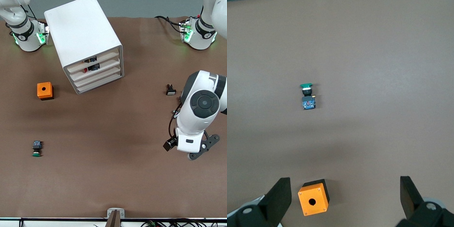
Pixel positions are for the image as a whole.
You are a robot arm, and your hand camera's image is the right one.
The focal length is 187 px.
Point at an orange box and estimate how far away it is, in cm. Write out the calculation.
Position in the image: (313, 197)
Endpoints: (310, 182), (317, 213)
Size in the image = √((317 − 310)² + (213 − 182)²) = 32 px
True size ≈ 9.5 cm
Distance = focal length × true size / size in the image = 187 × 9.5 / 32 = 55.5 cm
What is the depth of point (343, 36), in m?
0.582
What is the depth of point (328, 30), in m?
0.581
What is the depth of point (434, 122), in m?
0.601
